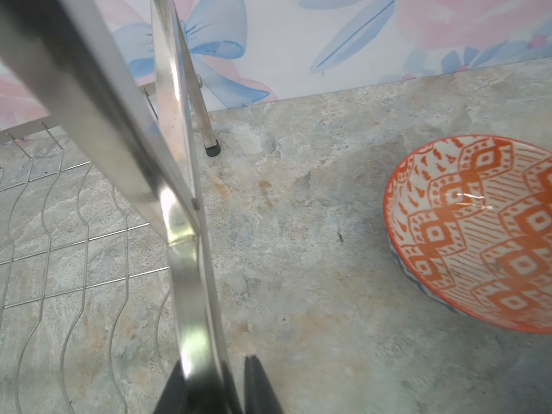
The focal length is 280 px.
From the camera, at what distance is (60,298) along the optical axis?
0.740 ft

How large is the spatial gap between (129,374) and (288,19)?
32.2cm

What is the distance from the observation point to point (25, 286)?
0.757 ft

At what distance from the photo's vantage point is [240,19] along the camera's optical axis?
10.49 inches

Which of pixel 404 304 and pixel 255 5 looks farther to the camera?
pixel 255 5

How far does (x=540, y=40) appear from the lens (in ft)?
1.077

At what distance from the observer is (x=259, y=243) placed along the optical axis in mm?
248

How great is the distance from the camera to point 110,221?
261 mm

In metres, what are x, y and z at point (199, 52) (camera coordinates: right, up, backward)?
(-0.081, 0.150, -0.284)

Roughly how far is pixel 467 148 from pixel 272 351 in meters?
0.189

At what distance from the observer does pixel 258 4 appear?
0.259 meters

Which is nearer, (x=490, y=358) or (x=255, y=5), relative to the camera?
(x=490, y=358)

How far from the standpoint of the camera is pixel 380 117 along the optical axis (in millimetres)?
306

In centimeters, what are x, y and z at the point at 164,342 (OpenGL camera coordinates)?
(-9.0, -10.3, -21.1)

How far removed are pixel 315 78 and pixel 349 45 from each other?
0.041 metres

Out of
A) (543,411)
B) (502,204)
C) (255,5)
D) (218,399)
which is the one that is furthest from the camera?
(255,5)
